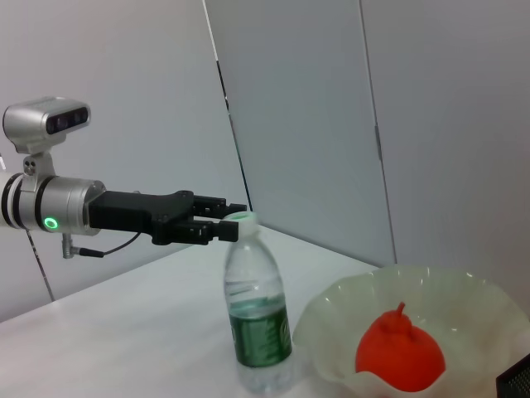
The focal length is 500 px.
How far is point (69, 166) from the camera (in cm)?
85.2
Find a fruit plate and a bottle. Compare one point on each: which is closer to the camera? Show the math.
Fruit plate: pixel (472, 318), depth: about 53.1 cm
Bottle: pixel (254, 296), depth: about 47.9 cm
Depths: 47.9 < 53.1
Closer to the camera: bottle
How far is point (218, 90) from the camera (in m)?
0.960
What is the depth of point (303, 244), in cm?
88.1
